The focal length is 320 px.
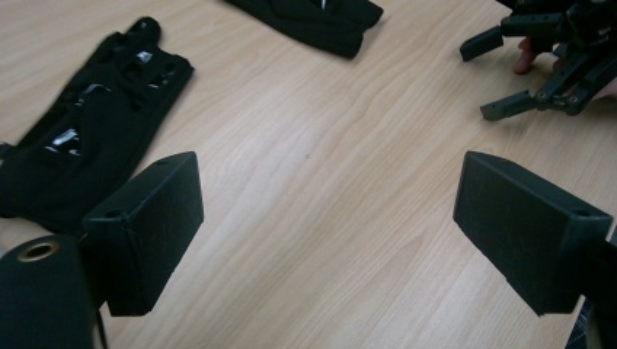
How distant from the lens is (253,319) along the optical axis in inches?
8.39

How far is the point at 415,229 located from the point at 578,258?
0.636ft

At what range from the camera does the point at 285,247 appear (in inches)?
9.33

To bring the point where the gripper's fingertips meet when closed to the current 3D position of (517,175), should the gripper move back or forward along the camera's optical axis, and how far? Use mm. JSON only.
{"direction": "back", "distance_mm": 33}

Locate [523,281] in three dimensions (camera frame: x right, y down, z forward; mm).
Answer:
(51, 25, 75)

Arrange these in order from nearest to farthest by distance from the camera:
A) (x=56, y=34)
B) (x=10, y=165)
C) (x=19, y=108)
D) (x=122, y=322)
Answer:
(x=122, y=322) < (x=10, y=165) < (x=19, y=108) < (x=56, y=34)

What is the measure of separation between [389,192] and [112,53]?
0.281 metres

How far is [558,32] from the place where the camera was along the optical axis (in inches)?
11.12

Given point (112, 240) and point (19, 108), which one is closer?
point (112, 240)

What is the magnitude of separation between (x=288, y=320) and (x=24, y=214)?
0.195 m

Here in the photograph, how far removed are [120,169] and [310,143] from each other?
0.154m

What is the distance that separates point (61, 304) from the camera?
0.050 meters

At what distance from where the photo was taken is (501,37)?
0.321 metres

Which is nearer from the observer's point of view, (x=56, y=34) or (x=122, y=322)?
(x=122, y=322)

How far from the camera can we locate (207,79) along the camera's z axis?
0.303 m

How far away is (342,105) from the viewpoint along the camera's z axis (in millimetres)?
305

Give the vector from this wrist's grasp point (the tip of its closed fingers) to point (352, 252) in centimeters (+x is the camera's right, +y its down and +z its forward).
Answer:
(2.4, 5.7, 12.8)

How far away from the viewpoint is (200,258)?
0.747 ft

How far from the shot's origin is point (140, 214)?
68mm

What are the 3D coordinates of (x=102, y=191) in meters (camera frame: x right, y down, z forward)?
(-0.153, 0.012, 0.232)

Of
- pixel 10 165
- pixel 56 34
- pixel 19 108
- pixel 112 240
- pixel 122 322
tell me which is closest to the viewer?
pixel 112 240

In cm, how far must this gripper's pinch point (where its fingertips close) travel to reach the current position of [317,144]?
17.2

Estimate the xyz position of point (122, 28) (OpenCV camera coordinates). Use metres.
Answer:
(-0.192, -0.151, 0.324)

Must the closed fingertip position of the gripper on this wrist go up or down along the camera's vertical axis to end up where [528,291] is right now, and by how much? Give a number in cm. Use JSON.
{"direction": "down", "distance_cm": 2.5}

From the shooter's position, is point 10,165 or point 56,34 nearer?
point 10,165

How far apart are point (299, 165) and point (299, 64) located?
0.117m

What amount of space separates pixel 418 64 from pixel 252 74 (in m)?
0.178
